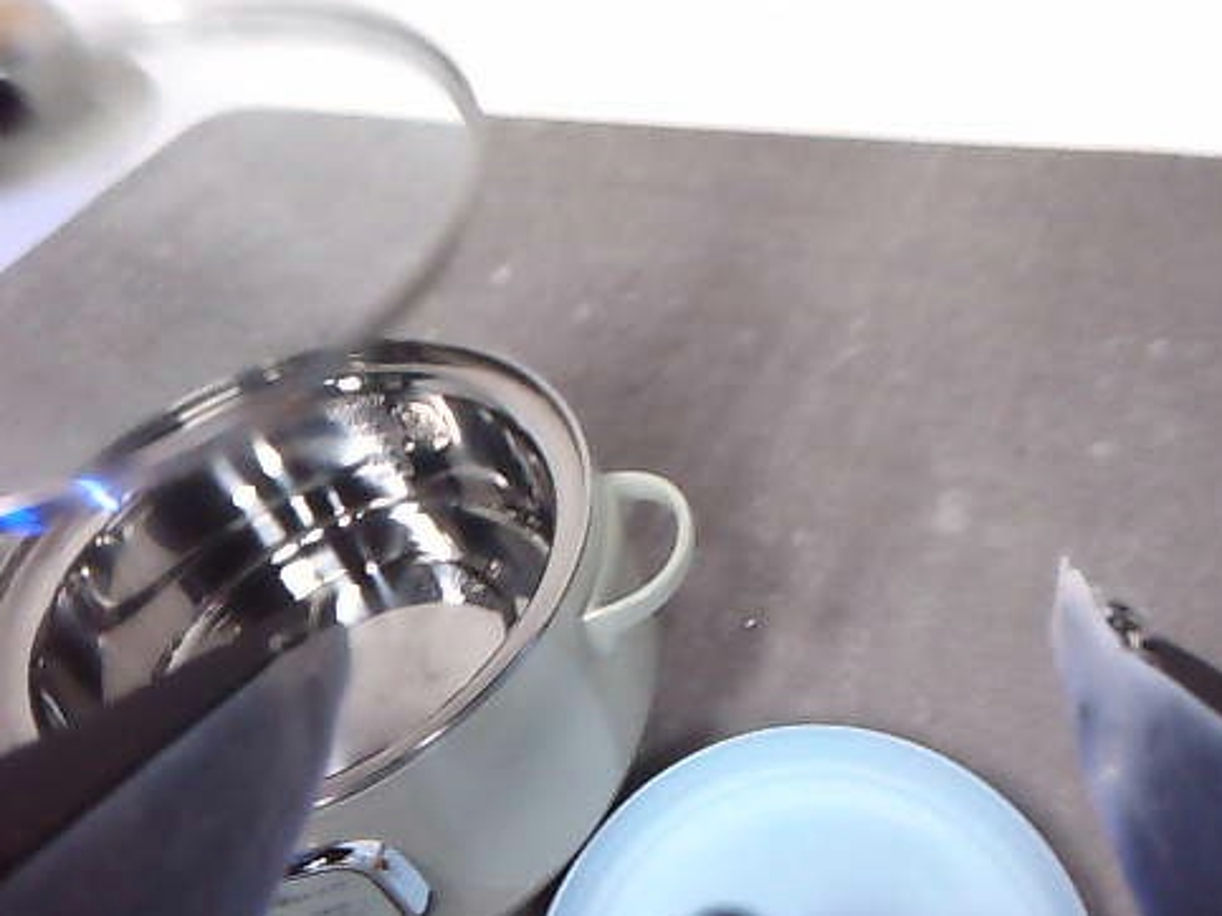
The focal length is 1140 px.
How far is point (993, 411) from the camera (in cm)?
60.8
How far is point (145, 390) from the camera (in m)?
0.745
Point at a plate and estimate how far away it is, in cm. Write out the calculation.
Pixel: (853, 841)
Edges: (573, 869), (1063, 869)
Apparent size = 1063 - 573 = 490 px
Physical size ~ 18.1 cm
Distance = focal length * physical size / apparent size = 1140 * 18.1 / 490 = 42.1 cm
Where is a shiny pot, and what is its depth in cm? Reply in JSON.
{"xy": [421, 504], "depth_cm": 53.2}
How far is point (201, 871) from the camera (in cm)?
9.8
